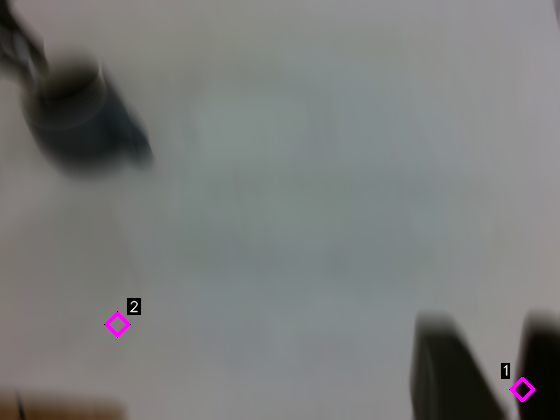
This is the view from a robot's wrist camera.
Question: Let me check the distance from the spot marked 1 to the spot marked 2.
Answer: 47.4cm.

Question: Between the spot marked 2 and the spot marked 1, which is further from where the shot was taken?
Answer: The spot marked 2.

